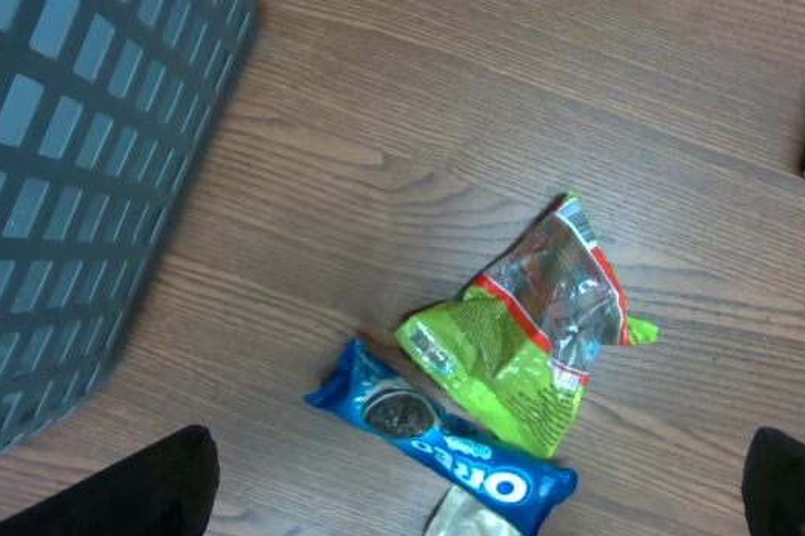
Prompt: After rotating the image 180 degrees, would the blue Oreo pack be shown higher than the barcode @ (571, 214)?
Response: yes

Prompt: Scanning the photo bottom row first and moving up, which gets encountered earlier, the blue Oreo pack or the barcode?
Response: the blue Oreo pack

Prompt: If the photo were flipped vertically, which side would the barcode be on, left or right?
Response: right

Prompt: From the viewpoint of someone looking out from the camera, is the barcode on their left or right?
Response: right

